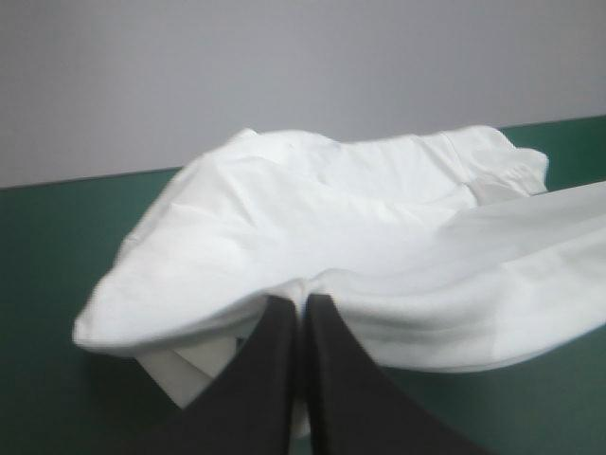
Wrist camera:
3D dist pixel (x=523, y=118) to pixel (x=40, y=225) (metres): 0.668
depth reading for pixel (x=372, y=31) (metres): 0.650
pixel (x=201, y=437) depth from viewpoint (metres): 0.061
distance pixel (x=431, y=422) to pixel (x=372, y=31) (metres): 0.649
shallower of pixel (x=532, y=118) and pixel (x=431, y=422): pixel (x=431, y=422)
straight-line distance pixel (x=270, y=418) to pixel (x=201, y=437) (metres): 0.010
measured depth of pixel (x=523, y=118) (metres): 0.725
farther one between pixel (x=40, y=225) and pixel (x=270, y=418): pixel (x=40, y=225)
